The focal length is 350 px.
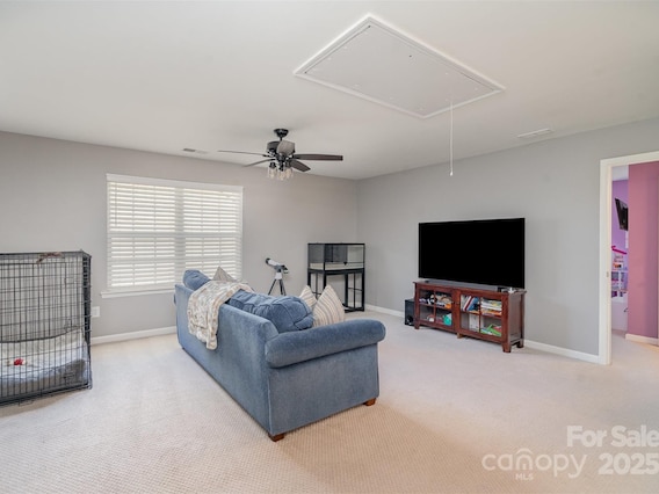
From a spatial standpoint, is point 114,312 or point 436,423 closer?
point 436,423

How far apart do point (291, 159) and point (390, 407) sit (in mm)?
2322

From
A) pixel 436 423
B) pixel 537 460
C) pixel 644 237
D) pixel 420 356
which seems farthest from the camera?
pixel 644 237

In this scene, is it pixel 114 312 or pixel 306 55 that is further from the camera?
pixel 114 312

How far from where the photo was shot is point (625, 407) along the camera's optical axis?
275cm

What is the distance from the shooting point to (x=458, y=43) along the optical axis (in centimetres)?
207

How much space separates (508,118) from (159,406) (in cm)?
393

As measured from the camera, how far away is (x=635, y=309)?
4.72 meters

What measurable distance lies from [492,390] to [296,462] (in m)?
1.87

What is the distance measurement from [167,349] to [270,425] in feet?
7.71

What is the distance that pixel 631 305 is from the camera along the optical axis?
4.77m

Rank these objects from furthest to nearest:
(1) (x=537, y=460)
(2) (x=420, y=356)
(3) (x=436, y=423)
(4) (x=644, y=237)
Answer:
(4) (x=644, y=237)
(2) (x=420, y=356)
(3) (x=436, y=423)
(1) (x=537, y=460)

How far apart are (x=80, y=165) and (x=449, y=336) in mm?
5036

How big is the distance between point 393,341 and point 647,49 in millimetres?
3428

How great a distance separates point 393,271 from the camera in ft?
19.5

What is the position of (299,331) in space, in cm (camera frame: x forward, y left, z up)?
(231, 20, -56)

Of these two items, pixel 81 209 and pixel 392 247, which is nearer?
pixel 81 209

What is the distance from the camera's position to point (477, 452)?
2133mm

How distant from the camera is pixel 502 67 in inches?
93.4

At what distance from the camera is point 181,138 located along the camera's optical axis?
3.87 m

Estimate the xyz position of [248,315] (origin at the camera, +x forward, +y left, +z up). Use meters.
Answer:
(2.35, 0.55, -0.47)

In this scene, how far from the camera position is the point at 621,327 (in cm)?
539

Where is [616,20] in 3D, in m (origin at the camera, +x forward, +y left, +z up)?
(1.89, -1.50, 1.19)
